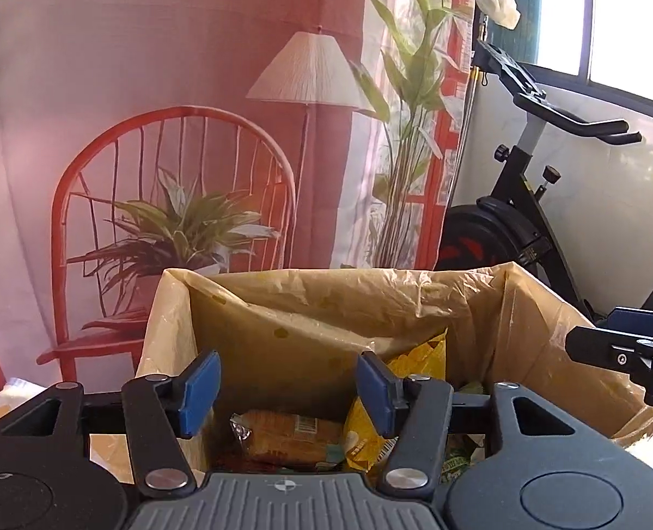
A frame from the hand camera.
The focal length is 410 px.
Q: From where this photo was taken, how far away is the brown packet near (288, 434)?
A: About 30.4 centimeters.
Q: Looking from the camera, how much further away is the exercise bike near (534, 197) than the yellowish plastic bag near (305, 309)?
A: About 74.9 centimeters.
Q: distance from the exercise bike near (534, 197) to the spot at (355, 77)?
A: About 69.3 centimeters.
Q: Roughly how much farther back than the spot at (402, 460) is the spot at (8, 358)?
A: About 37.6 centimeters.
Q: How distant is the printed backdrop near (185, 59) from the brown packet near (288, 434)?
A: About 46.5 centimeters.
